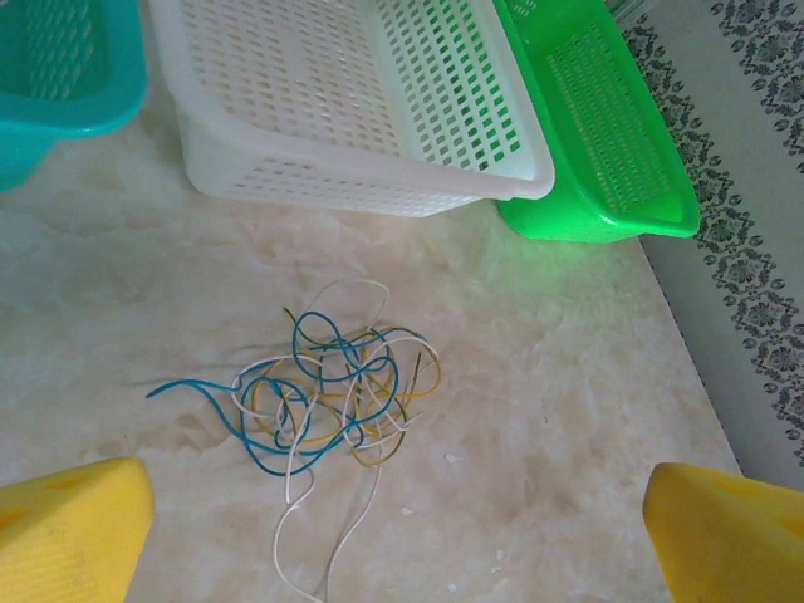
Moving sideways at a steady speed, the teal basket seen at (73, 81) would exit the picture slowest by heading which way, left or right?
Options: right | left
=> right
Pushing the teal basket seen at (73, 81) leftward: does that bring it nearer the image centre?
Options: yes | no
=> no
